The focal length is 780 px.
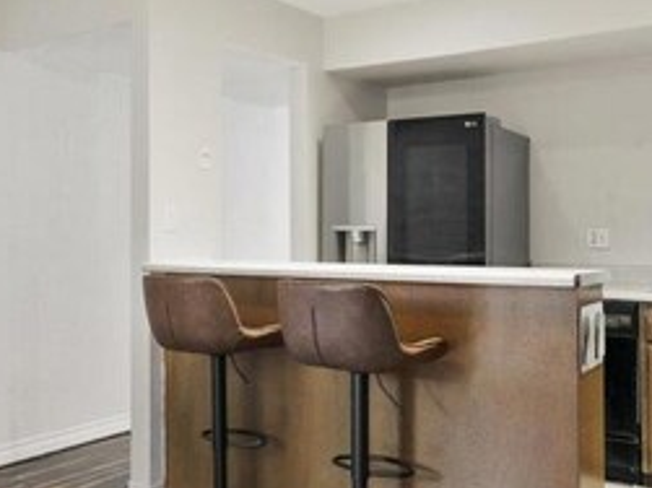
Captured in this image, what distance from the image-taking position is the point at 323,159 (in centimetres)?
461

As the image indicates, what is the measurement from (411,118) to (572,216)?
3.61 ft

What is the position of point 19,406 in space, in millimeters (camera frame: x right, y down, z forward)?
(-1675, 886, 4106)

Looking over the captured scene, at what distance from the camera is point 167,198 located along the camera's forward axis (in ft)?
11.5

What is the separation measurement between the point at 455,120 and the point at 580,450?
2.20 meters

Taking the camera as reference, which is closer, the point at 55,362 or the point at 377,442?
the point at 377,442

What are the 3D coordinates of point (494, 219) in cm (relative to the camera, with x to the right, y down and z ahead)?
(89, -13, 430)

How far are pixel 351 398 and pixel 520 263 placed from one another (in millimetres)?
2335

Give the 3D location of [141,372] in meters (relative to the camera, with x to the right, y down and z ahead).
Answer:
(-0.85, 0.59, 3.48)

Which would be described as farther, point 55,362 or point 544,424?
point 55,362

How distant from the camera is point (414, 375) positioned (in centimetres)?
276

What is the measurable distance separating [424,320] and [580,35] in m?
1.99

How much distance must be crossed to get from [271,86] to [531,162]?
1669mm

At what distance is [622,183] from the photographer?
4.56 m

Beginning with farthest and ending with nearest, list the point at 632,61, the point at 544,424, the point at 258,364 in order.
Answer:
the point at 632,61 > the point at 258,364 > the point at 544,424

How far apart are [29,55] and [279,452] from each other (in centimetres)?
255

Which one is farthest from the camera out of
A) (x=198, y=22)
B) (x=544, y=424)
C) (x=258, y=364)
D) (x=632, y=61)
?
(x=632, y=61)

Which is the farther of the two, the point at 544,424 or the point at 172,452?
the point at 172,452

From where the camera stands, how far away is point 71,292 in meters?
4.41

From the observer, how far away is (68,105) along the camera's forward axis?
14.5 feet

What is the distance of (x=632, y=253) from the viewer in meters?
4.52

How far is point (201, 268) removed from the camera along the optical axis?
323 cm

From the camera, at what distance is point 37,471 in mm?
3941
